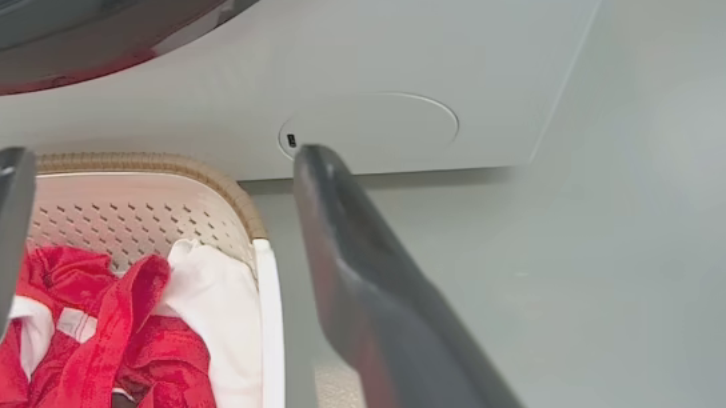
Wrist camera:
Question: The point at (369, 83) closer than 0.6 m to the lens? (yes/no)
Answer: yes

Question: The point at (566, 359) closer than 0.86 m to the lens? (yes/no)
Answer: yes

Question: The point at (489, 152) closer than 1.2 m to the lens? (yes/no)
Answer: yes

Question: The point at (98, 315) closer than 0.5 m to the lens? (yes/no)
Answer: yes

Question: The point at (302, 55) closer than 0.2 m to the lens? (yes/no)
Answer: no

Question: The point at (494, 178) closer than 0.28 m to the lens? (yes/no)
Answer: no

